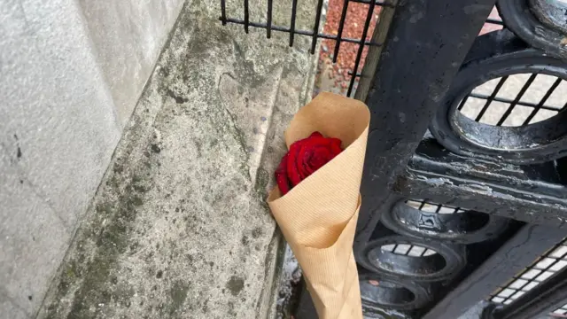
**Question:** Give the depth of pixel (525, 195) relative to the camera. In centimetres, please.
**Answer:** Measured from the camera, pixel (525, 195) is 66.4 cm away.

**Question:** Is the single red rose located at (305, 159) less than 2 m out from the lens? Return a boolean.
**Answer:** true

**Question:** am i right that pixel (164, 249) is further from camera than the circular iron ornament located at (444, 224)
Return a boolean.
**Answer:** false

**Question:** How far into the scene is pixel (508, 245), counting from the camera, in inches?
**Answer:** Measured from the camera, pixel (508, 245) is 30.6 in away.

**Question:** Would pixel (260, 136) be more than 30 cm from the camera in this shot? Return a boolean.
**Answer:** true

